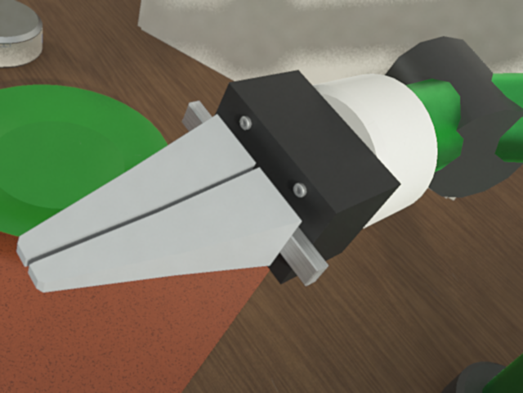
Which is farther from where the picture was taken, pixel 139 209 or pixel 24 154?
pixel 24 154

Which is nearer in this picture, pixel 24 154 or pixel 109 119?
pixel 24 154

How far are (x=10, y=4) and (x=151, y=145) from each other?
0.732 feet

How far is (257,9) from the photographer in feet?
1.934

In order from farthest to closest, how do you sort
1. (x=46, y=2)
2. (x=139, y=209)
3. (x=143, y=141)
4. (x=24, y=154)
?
(x=46, y=2) → (x=143, y=141) → (x=24, y=154) → (x=139, y=209)

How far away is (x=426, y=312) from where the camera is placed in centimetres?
47.8

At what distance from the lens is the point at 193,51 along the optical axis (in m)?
0.655

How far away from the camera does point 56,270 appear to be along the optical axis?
157mm

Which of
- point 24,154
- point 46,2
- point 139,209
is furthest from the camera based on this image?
point 46,2

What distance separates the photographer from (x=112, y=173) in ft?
1.579

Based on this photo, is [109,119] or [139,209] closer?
[139,209]

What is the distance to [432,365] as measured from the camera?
1.443 ft

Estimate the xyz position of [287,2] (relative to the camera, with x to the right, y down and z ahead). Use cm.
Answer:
(2.7, -20.0, 57.0)

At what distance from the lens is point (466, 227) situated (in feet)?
1.903

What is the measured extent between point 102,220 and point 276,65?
0.474m

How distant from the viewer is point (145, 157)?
1.631 feet

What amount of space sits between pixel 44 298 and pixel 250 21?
1.202 ft

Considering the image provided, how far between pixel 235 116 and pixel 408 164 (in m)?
0.073

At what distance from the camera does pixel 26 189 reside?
0.441m

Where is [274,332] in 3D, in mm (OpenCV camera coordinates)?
(10, 103, 419)

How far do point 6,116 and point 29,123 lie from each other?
0.019m

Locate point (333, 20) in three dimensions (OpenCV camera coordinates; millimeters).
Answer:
(72, -177, 558)

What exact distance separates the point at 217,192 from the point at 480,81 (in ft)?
0.541
